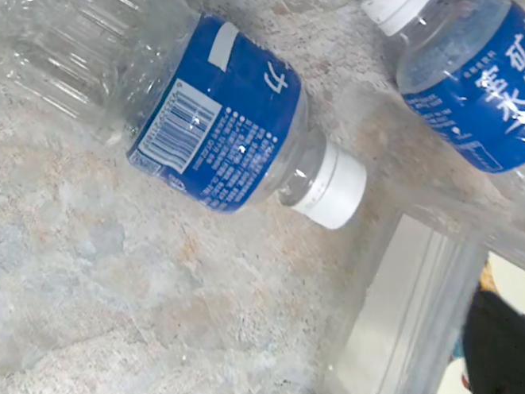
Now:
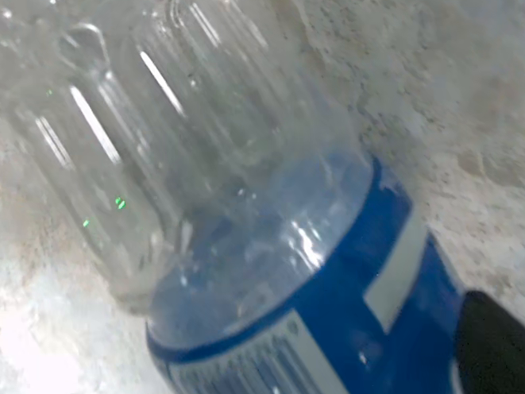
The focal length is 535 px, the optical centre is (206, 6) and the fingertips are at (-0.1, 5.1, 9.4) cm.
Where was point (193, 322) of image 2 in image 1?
[138, 117]
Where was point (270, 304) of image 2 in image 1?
[167, 83]
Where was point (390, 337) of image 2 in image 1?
[226, 71]
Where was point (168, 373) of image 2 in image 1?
[139, 152]
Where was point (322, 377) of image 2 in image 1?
[201, 99]
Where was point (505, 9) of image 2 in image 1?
out of view
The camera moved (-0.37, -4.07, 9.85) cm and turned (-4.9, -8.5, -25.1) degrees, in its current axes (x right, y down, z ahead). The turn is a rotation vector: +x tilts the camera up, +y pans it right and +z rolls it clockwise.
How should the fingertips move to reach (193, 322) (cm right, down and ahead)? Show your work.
Same point in image 1: (138, 117)
Lens distortion: small
Corrected for the turn = (138, 117) rotated by (4.9, 8.5, 25.1) degrees = (186, 49)
Shift in y = 49 − 322 = -273 px
Pixels from centre = 49 − 6 = 43 px
Depth = (focal length × move down − pixels from centre × move ahead) ÷ shift = (535 × (-4.07) − 43 × 9.85) ÷ (-273) = (-2177.45 − 423.55) ÷ (-273) = -2601 ÷ (-273) = 9.5 cm
Right of the camera ≈ -0.2 cm
Down from the camera ≈ 5.2 cm
From the fingertips = (right, down, depth) − fingertips = (-0.2, 5.2, 9.5) − (-0.1, 5.1, 9.4) = (-0.1, 0.1, 0.1) cm
Between the fingers? yes
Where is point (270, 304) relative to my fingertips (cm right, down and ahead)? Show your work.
Same point in image 1: (167, 83)
Lens distortion: small
Corrected for the turn = (167, 83) rotated by (4.9, 8.5, 25.1) degrees = (225, 31)
Shift in y = 31 − 304 = -273 px
Pixels from centre = 31 − 6 = 25 px
Depth = (focal length × move down − pixels from centre × move ahead) ÷ shift = (535 × (-4.07) − 25 × 9.85) ÷ (-273) = (-2177.45 − 246.25) ÷ (-273) = -2423.7 ÷ (-273) = 8.9 cm
Right of the camera ≈ 1.1 cm
Down from the camera ≈ 4.6 cm
From the fingertips = (right, down, depth) − fingertips = (1.1, 4.6, 8.9) − (-0.1, 5.1, 9.4) = (1.2, -0.5, -0.5) cm
Between the fingers? yes
